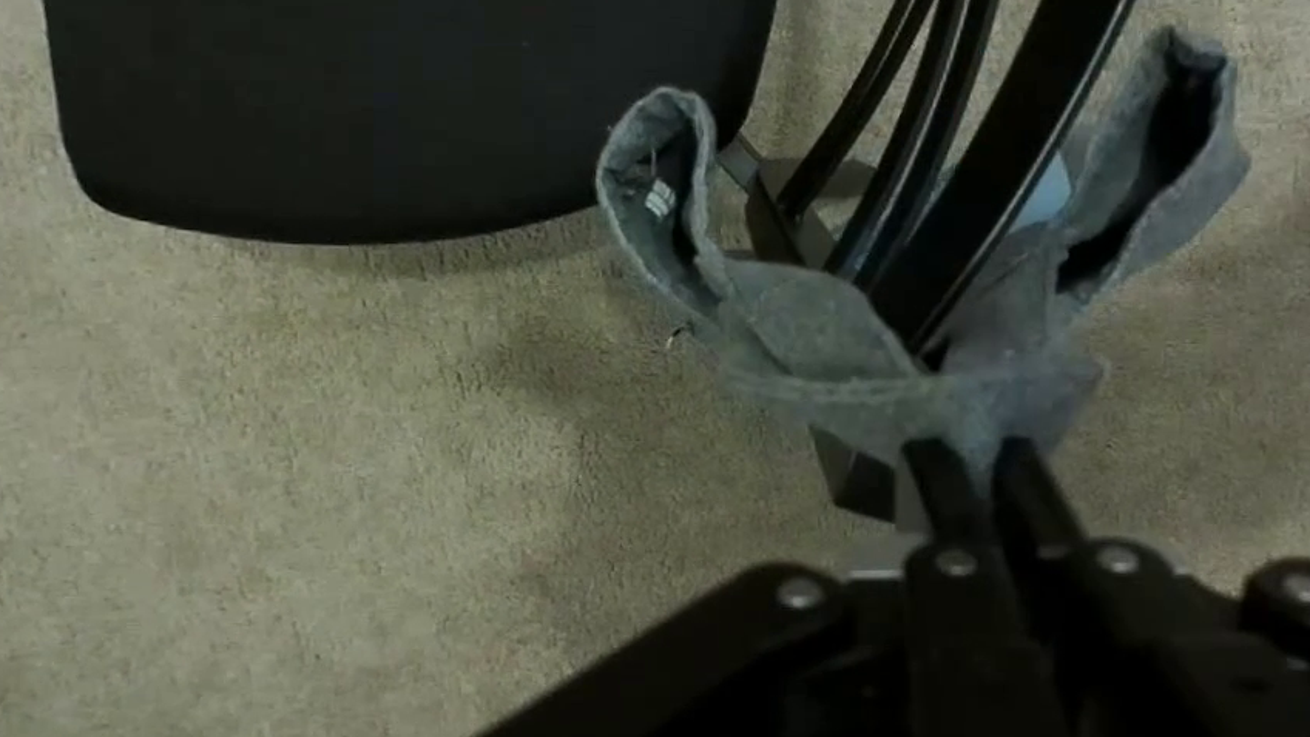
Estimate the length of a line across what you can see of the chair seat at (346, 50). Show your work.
Physical span ≈ 41.0 cm
Edge pixels: (51, 50), (763, 50)
Span in pixels = 763 - 51 = 712 px
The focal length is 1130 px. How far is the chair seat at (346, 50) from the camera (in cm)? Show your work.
Depth = focal length × physical span / span in pixels = 1130 × 41.0 / 712 = 65.1 cm
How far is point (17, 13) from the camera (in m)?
1.14
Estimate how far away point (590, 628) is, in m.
1.25
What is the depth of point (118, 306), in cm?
120.5
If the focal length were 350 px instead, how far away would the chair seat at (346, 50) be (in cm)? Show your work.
Depth = focal length × physical span / span in pixels = 350 × 41.0 / 712 = 20.2 cm
